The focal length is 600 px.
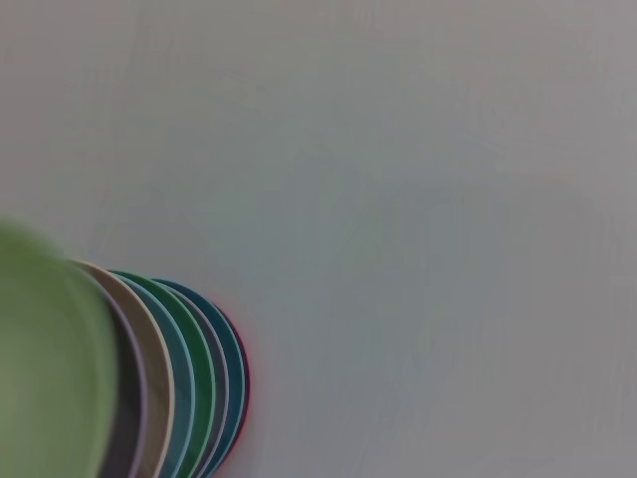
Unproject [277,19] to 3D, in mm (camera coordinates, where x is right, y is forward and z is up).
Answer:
(-45, 567, 207)

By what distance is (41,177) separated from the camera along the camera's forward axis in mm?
603

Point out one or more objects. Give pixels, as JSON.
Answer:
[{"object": "plate", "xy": [40, 369]}]

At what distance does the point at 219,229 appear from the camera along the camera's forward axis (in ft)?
1.82

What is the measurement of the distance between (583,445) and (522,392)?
0.190 ft

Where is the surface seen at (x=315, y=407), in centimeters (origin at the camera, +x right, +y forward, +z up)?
(-0.9, 51.9, -14.4)

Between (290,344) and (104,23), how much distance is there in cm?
37.1

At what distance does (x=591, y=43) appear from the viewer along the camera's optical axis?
0.50 metres

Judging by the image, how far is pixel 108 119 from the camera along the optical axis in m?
0.59

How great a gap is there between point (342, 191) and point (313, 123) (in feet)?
0.23

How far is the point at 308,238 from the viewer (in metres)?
0.54

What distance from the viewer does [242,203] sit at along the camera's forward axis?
0.55m

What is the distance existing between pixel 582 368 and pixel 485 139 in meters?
0.20

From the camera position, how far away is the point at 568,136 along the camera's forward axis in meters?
0.49

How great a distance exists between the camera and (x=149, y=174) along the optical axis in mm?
577
